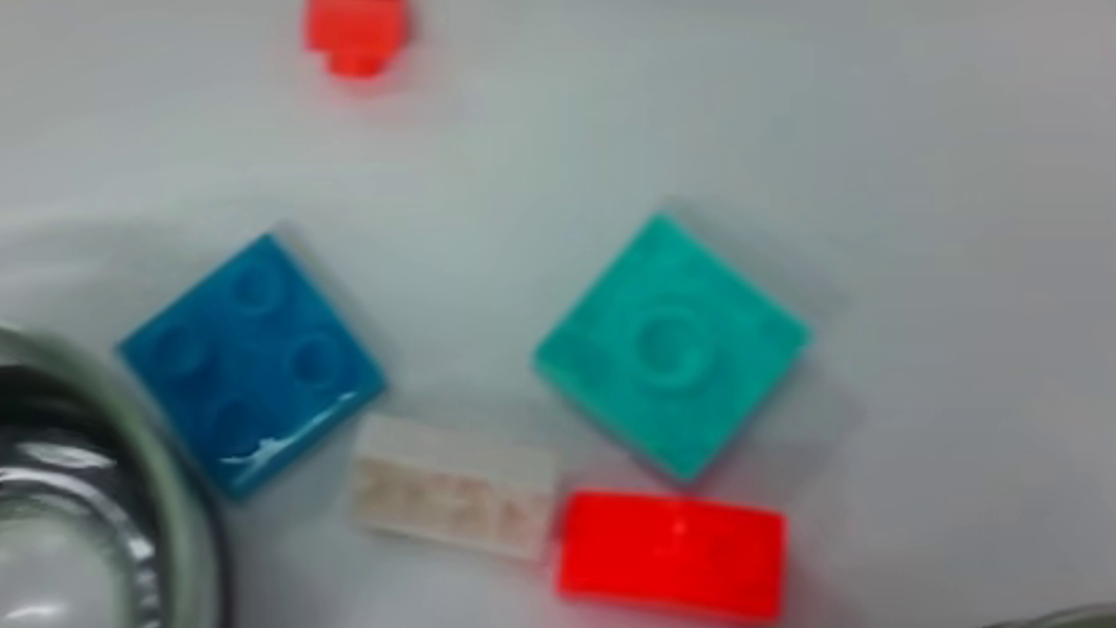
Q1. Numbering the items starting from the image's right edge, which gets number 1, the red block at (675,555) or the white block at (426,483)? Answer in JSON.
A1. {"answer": "the red block"}

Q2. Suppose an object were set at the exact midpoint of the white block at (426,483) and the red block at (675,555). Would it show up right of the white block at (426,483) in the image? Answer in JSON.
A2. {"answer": "yes"}

